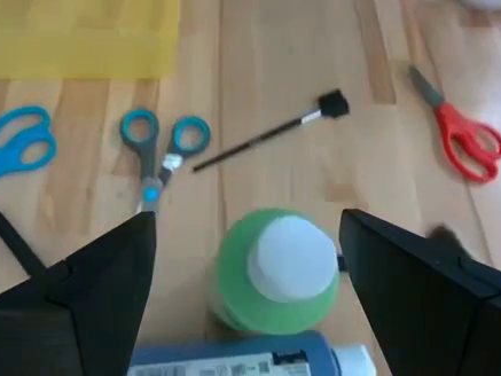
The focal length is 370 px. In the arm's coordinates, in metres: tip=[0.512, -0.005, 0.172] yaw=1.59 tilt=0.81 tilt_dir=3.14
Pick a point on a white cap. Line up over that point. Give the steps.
White cap: pixel (290, 263)
Where the gripper would land: (251, 244)
Offset right in the picture ~ 0.012 m
Offset up in the picture ~ -0.007 m
Picture right, in the arm's axes = (cos(yaw), sin(yaw)) = (cos(1.59), sin(1.59)) = (-0.019, 1.000)
Picture up, in the arm's axes = (-sin(yaw), cos(yaw)) = (-1.000, -0.019)
Move = offset right * picture right + offset up * picture up = 0.012 * (-0.019, 1.000) + (-0.007) * (-1.000, -0.019) = (0.007, 0.012) m
New position = tip + move = (0.512, -0.005) + (0.007, 0.012) = (0.519, 0.007) m
Length of the move = sqrt(0.007**2 + 0.012**2) = 0.014 m
Lined up before the move (within 0.02 m)? 0.014 < 0.02, so yes
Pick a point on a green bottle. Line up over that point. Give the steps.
Green bottle: pixel (273, 294)
Where the gripper would land: (251, 244)
Offset right in the picture ~ 0.007 m
Offset up in the picture ~ -0.015 m
Picture right, in the arm's axes = (cos(yaw), sin(yaw)) = (cos(1.59), sin(1.59)) = (-0.019, 1.000)
Picture up, in the arm's axes = (-sin(yaw), cos(yaw)) = (-1.000, -0.019)
Move = offset right * picture right + offset up * picture up = 0.007 * (-0.019, 1.000) + (-0.015) * (-1.000, -0.019) = (0.015, 0.007) m
New position = tip + move = (0.512, -0.005) + (0.015, 0.007) = (0.527, 0.002) m
Length of the move = sqrt(0.015**2 + 0.007**2) = 0.017 m
Lined up before the move (within 0.02 m)? 0.017 < 0.02, so yes
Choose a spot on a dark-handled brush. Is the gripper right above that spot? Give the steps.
Dark-handled brush: pixel (331, 101)
Where the gripper would land: (251, 244)
Offset right in the picture ~ 0.092 m
Offset up in the picture ~ 0.169 m
Picture right, in the arm's axes = (cos(yaw), sin(yaw)) = (cos(1.59), sin(1.59)) = (-0.019, 1.000)
Picture up, in the arm's axes = (-sin(yaw), cos(yaw)) = (-1.000, -0.019)
Move = offset right * picture right + offset up * picture up = 0.092 * (-0.019, 1.000) + 0.169 * (-1.000, -0.019) = (-0.171, 0.089) m
New position = tip + move = (0.512, -0.005) + (-0.171, 0.089) = (0.341, 0.084) m
Length of the move = sqrt((-0.171)**2 + 0.089**2) = 0.193 m
Lined up (within 0.02 m)? 0.193 >= 0.02, so no
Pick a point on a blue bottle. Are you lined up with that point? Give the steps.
Blue bottle: pixel (298, 354)
Where the gripper would land: (251, 244)
Offset right in the picture ~ 0.037 m
Offset up in the picture ~ -0.035 m
Picture right, in the arm's axes = (cos(yaw), sin(yaw)) = (cos(1.59), sin(1.59)) = (-0.019, 1.000)
Picture up, in the arm's axes = (-sin(yaw), cos(yaw)) = (-1.000, -0.019)
Move = offset right * picture right + offset up * picture up = 0.037 * (-0.019, 1.000) + (-0.035) * (-1.000, -0.019) = (0.034, 0.038) m
New position = tip + move = (0.512, -0.005) + (0.034, 0.038) = (0.546, 0.033) m
Length of the move = sqrt(0.034**2 + 0.038**2) = 0.051 m
Lined up (within 0.02 m)? 0.051 >= 0.02, so no
